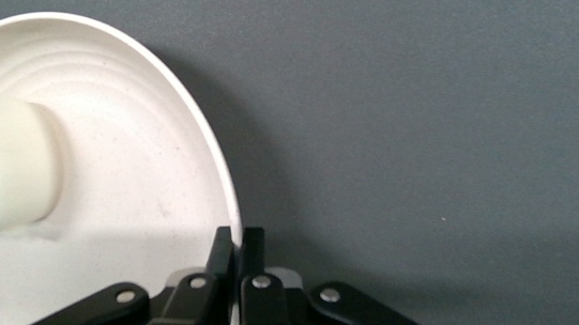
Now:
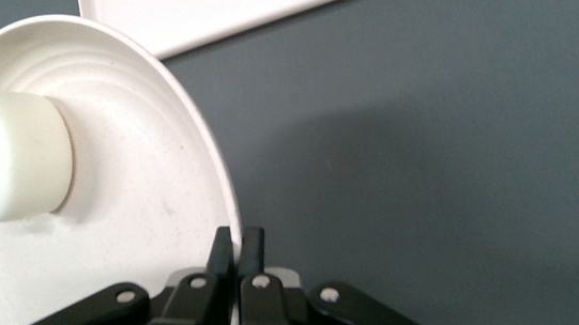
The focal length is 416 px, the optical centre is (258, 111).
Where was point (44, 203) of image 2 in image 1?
moved
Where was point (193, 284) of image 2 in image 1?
on the gripper
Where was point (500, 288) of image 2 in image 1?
[531, 159]
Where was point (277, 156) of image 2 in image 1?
out of view
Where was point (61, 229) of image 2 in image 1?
moved
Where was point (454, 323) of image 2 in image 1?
[437, 219]
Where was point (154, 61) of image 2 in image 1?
moved
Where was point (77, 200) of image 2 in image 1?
moved
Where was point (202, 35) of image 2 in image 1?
out of view
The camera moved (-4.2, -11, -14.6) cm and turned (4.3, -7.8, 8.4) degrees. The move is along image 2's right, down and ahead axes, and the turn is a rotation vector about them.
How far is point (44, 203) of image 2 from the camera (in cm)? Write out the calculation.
Same point in image 1: it moved, so can't triangulate
Depth ≈ 19.0 cm
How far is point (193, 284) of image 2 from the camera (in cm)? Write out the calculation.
Same point in image 1: it moves with the camera, so can't triangulate
Depth ≈ 11.8 cm
